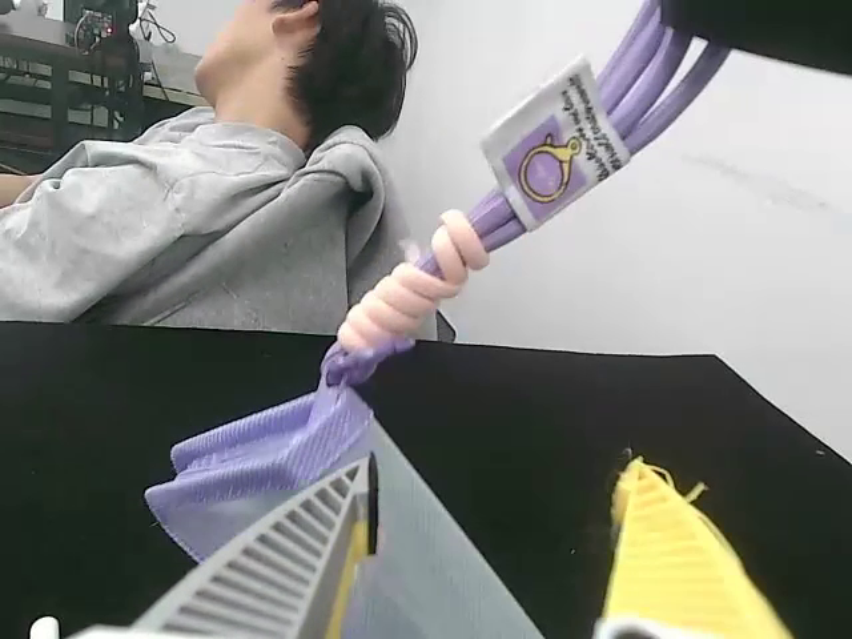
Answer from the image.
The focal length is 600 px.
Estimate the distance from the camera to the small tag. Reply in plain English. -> In camera coordinates, the small tag has a depth of 17.6 cm.
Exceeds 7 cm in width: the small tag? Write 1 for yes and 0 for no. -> 0
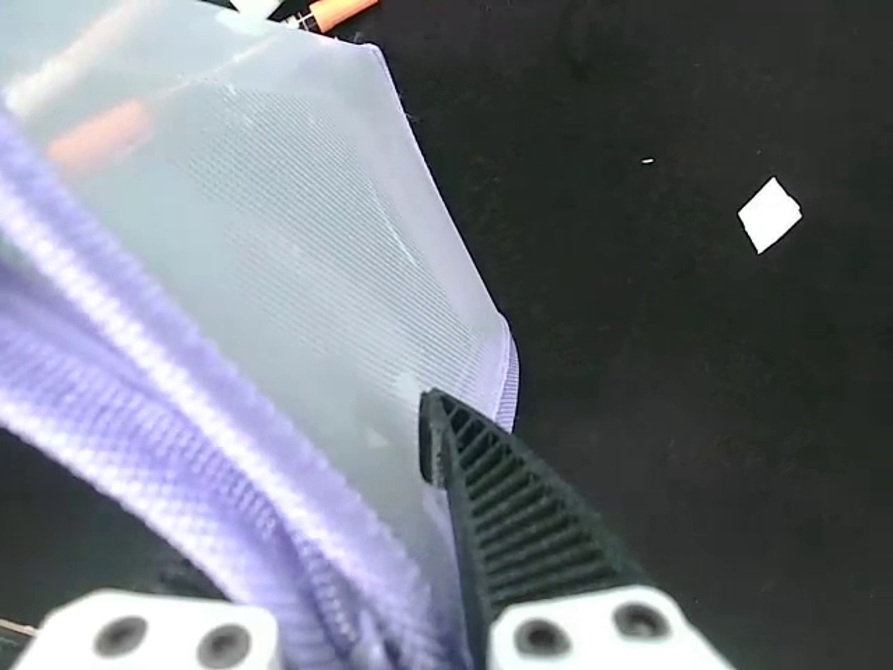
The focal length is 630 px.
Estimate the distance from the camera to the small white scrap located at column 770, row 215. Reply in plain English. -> In camera coordinates, the small white scrap located at column 770, row 215 has a depth of 26.1 cm.
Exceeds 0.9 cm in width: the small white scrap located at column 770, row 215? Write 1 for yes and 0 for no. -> 1
